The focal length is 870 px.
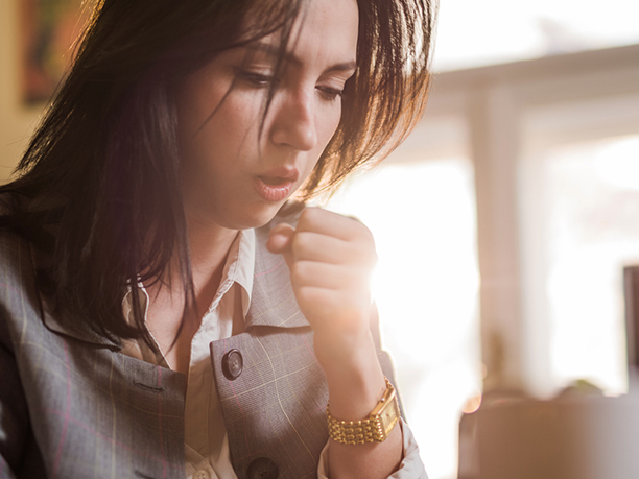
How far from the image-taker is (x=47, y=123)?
87cm

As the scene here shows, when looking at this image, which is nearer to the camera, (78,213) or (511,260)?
(78,213)

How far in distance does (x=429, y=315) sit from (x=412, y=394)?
0.75ft

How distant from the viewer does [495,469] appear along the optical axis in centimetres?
49

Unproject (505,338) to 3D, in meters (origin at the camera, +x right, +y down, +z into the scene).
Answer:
(0.55, 0.29, 2.54)

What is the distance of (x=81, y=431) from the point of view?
0.71 metres

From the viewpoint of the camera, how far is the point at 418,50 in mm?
1020

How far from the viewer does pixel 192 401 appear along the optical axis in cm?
81

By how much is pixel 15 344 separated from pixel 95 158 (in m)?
0.21

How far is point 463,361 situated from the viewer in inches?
98.7

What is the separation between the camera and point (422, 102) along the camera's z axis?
1063mm

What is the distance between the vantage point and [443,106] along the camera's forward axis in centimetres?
275

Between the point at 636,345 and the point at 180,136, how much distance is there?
95cm

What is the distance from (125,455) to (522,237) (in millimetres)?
2038

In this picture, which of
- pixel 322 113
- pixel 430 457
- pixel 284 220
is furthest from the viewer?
pixel 430 457

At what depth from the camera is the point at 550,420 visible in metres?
0.48

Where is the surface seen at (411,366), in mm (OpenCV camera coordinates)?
(262, 361, 2457)

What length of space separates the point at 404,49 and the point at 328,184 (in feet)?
0.59

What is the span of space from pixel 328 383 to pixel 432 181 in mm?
1991

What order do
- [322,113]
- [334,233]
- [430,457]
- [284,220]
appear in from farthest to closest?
[430,457] > [284,220] > [322,113] > [334,233]

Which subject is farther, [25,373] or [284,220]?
[284,220]

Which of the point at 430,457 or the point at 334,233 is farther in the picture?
the point at 430,457

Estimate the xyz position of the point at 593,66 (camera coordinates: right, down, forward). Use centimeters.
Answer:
(83, -53, 262)
